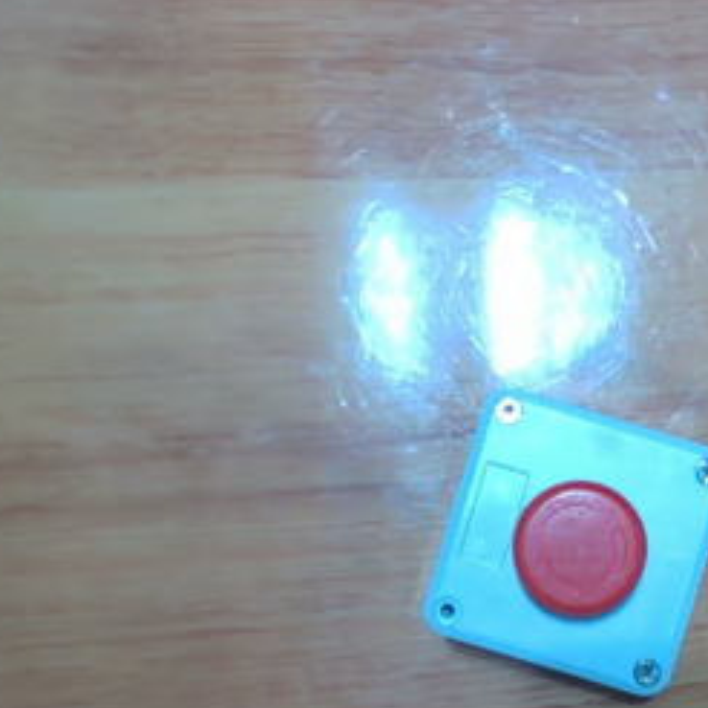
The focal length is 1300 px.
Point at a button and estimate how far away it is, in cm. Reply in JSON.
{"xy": [582, 548], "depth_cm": 34.1}
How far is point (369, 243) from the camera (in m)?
0.427
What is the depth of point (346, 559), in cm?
42.9
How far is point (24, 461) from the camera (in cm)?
42.9
